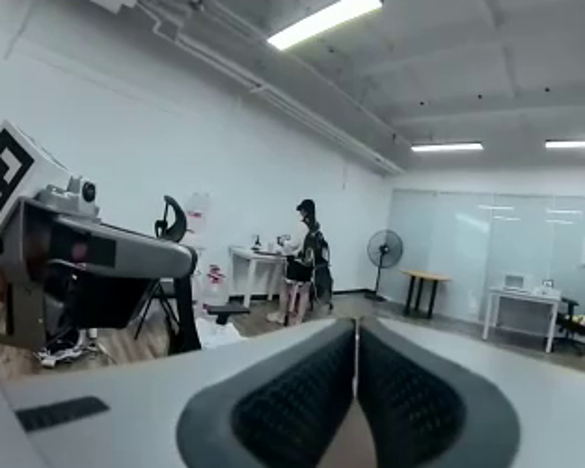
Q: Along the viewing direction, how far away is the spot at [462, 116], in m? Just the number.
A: 3.808
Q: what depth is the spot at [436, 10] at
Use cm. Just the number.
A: 216.1
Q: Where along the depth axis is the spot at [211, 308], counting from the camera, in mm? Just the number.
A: 1623
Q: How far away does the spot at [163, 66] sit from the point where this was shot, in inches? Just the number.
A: 115.8
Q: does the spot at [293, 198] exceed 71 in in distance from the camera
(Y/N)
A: Y
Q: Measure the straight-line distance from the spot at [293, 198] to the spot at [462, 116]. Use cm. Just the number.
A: 315.9
